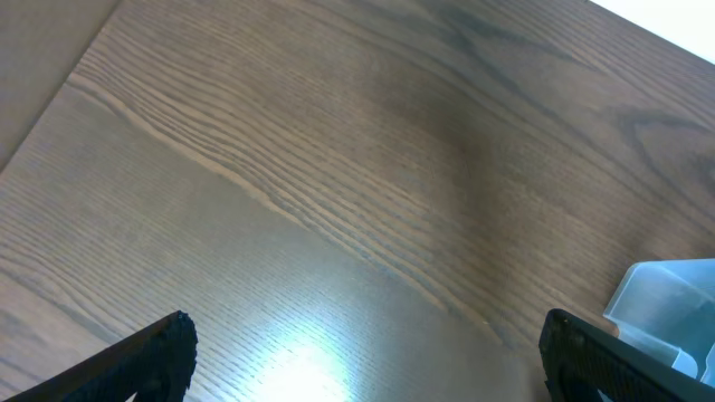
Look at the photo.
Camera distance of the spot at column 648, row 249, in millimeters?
348 mm
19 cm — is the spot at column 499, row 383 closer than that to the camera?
no
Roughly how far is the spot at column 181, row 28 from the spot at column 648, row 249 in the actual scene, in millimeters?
524 mm
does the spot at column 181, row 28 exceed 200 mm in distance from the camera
yes
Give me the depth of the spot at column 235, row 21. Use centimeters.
38.1 cm
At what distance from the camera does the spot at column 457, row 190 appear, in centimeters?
35.8 cm
